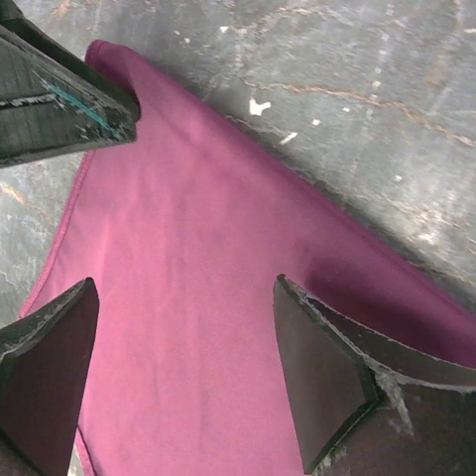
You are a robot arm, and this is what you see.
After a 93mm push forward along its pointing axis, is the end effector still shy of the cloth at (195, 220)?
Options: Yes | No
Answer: No
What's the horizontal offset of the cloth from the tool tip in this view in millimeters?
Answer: right by 5mm
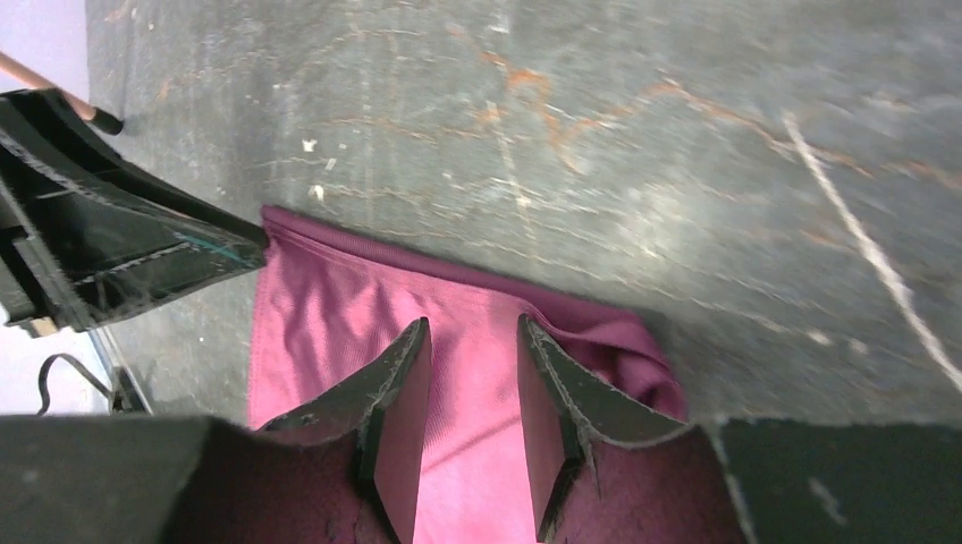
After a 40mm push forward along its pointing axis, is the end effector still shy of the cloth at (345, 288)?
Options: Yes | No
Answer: Yes
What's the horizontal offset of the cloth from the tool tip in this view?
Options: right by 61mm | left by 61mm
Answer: left by 61mm
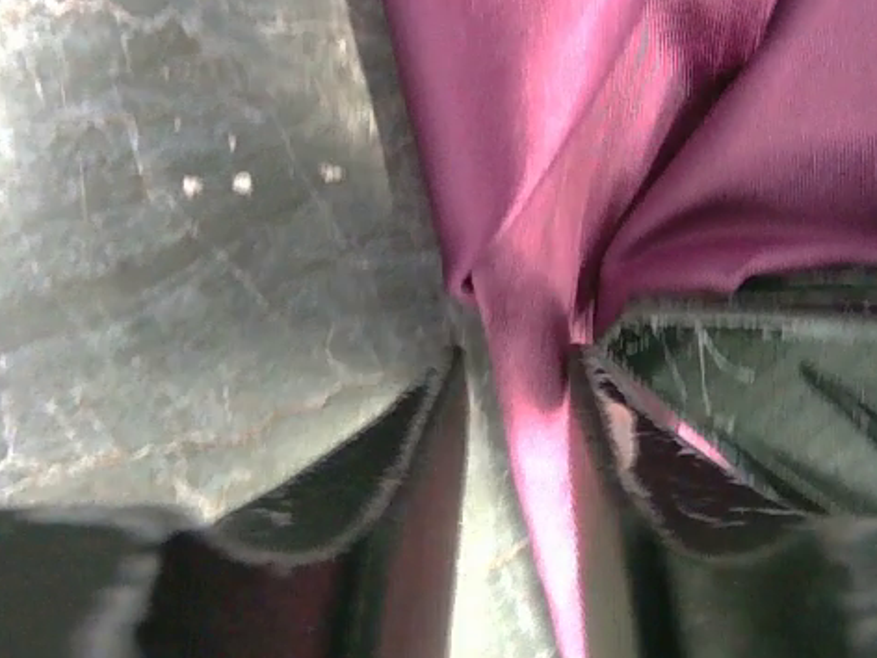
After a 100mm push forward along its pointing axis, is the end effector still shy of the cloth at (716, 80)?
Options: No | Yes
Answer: No
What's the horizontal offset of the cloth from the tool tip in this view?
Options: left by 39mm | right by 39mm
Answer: right by 39mm
